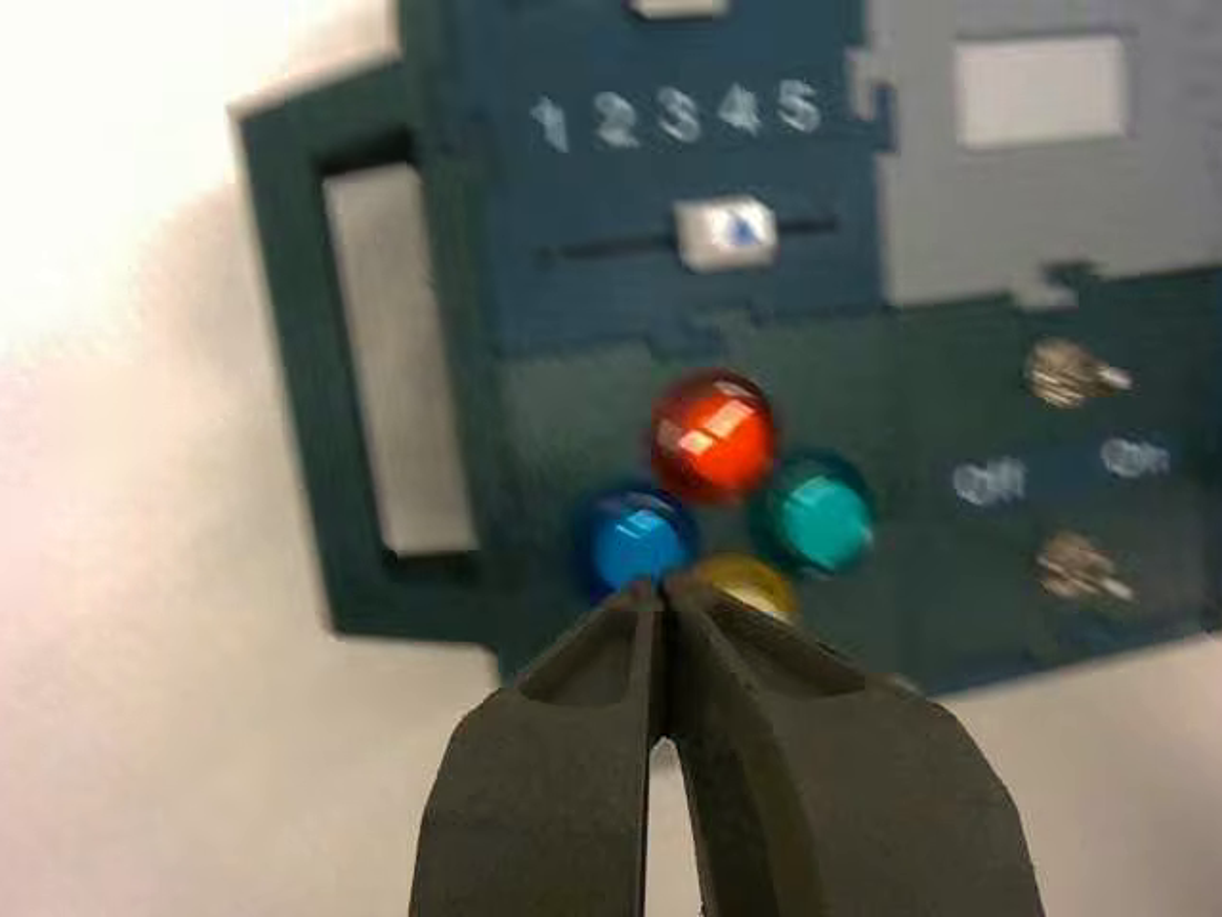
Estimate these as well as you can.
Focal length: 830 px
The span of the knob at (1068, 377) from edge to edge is 1.7 centimetres.
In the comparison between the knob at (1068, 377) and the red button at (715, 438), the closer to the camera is the red button.
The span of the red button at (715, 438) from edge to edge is 2.9 centimetres.
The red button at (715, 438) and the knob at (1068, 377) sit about 10.6 centimetres from each other.
